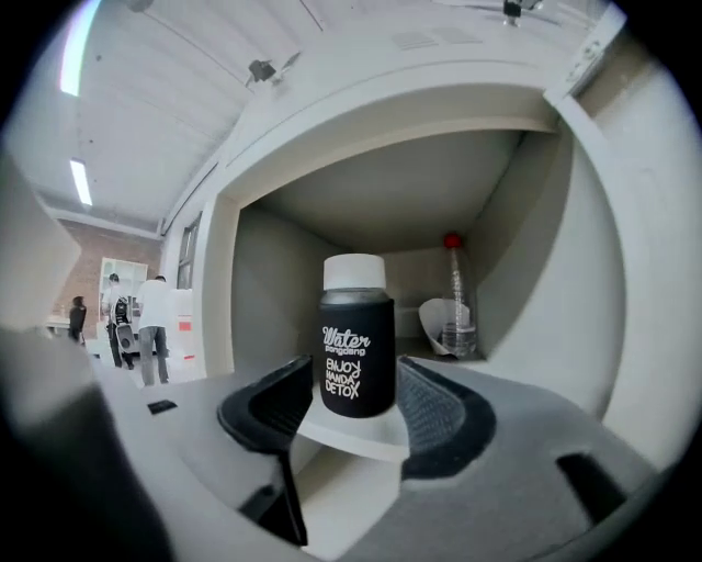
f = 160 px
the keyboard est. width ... not in this picture
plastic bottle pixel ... (x=452, y=295)
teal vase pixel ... not in view
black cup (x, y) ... (x=357, y=352)
